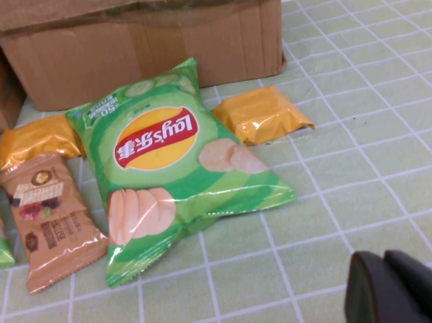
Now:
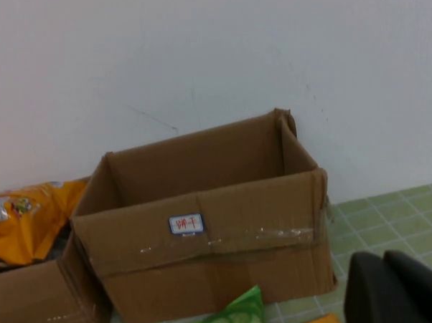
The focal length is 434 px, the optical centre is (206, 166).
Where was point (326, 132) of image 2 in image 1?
out of view
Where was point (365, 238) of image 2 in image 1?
[323, 27]
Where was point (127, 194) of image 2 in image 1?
out of view
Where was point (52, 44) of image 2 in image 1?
out of view
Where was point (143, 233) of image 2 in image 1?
out of view
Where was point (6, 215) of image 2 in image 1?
out of view
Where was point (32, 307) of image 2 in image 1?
out of view
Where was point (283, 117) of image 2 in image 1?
out of view
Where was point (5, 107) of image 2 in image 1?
out of view
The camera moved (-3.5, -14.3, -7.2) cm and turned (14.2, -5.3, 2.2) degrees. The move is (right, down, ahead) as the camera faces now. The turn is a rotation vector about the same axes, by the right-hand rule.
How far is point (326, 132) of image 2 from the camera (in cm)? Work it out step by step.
Same point in image 1: out of view, so can't triangulate
Depth by eye ≈ 63.7 cm
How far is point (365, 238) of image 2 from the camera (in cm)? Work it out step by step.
Same point in image 1: (323, 27)
Lens distortion: small
Corrected for the turn = (323, 27) rotated by (-14.2, 5.3, -2.2) degrees = (357, 132)
Disparity in y = 132 - 238 = -106 px
Pixels from centre = 132 - 166 = -34 px
Depth = (focal length · move down - pixels from centre · move ahead) / disparity = (434 · (-14.3) - (-34) · (-7.2)) / (-106) = (-6206.2 - 244.8) / (-106) = -6451 / (-106) = 60.9 cm
